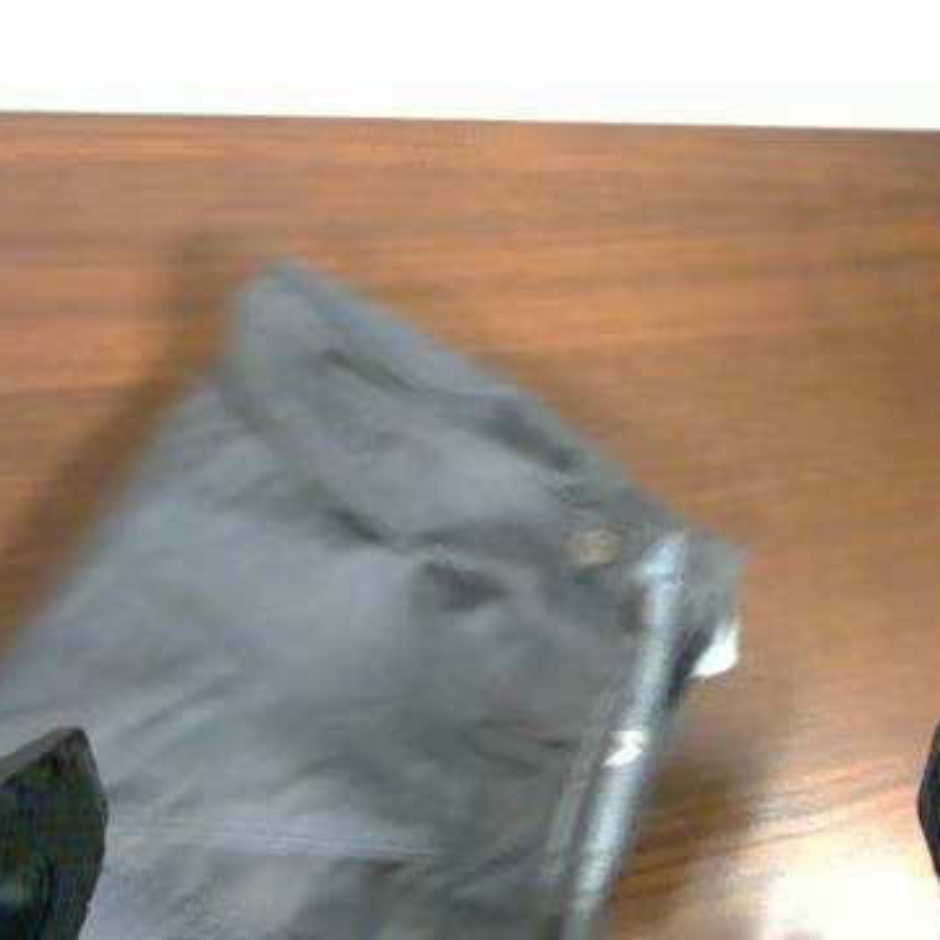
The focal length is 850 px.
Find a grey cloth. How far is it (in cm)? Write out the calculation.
Pixel: (379, 622)
Edge pixels: (99, 529), (613, 869)
Size in the image = √((613 − 99)² + (869 − 529)²) = 616 px
True size ≈ 25.5 cm
Depth = focal length × true size / size in the image = 850 × 25.5 / 616 = 35.2 cm
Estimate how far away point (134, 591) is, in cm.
33.1
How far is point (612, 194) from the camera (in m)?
0.507
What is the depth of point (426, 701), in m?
0.358
